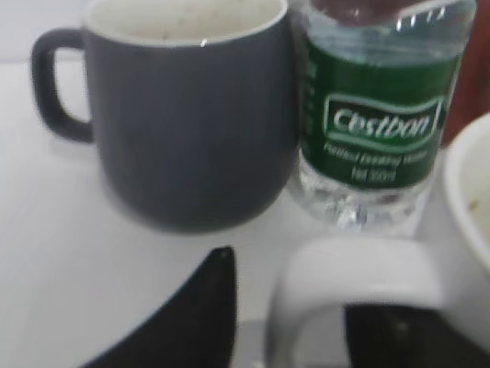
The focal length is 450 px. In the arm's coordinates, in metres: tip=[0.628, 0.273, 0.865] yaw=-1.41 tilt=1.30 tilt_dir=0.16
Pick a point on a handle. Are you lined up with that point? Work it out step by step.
Handle: at (353, 270)
Where the gripper would land if lowered vertically: (285, 358)
Gap right in the image ~ 0.015 m
Gap up in the image ~ -0.009 m, ignoring height (the point only appears above the landing spot because of the viewpoint)
Image right, in the arm's axes = (cos(yaw), sin(yaw)) = (cos(-1.41), sin(-1.41)) = (0.160, -0.987)
Image up, in the arm's axes = (-sin(yaw), cos(yaw)) = (0.987, 0.160)
Move = gap right * image right + gap up * image up = 0.015 * (0.160, -0.987) + (-0.009) * (0.987, 0.160) = (-0.006, -0.016) m
Goal = tip + move = (0.628, 0.273) + (-0.006, -0.016) = (0.622, 0.257) m
Distance to move = sqrt((-0.006)**2 + (-0.016)**2) = 0.017 m
Lined up (within 0.02 m)? 0.017 < 0.02, so yes
